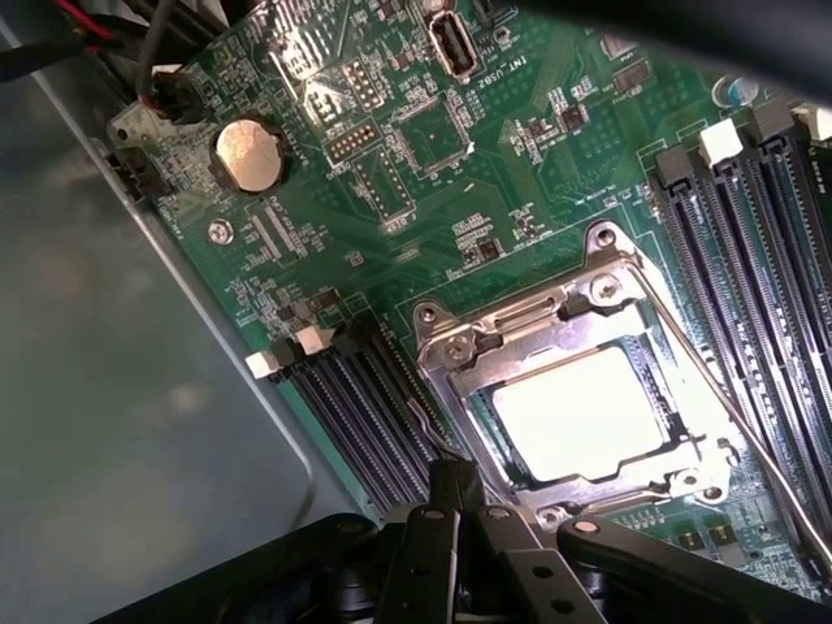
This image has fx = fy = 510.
**Question:** Ignoring how they appear in the image, which is bigger: the cpu or the coin battery? Return JSON.
**Answer:** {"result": "cpu"}

**Question:** The cpu: which way does the green motherboard at column 429, row 195 have to move to get there, right or left? Return JSON.
**Answer:** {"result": "right"}

**Question:** where is the coin battery at column 247, row 156 relative to the green motherboard at column 429, row 195 in camera left/right, up/down, forward/back terms? [inches] Count right and down and forward as positive. Return JSON.
**Answer:** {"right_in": -2.0, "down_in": -0.4, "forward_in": 0.0}

**Question:** Which way does the cpu have to go in the picture to reach the coin battery? Up or down? Return JSON.
**Answer:** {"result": "up"}

